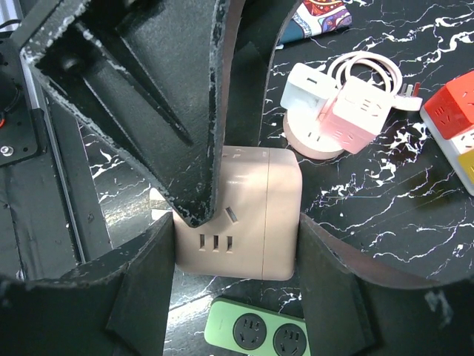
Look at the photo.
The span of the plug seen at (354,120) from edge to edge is 60mm.
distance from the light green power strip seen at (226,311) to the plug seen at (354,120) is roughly 255mm
